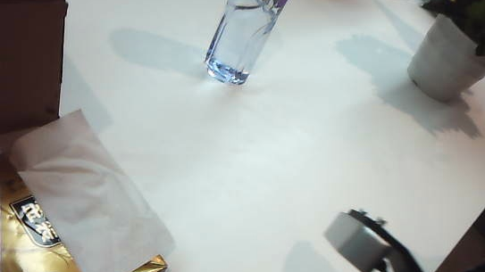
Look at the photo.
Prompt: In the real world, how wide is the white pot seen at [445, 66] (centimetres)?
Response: Probably around 13.1 centimetres.

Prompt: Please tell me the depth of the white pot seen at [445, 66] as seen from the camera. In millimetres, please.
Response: That's 757 millimetres.

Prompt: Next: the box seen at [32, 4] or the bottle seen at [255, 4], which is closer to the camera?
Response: It looks like the box is nearer.

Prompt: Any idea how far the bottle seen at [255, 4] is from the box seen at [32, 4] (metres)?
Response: Estimated: 0.278 metres.

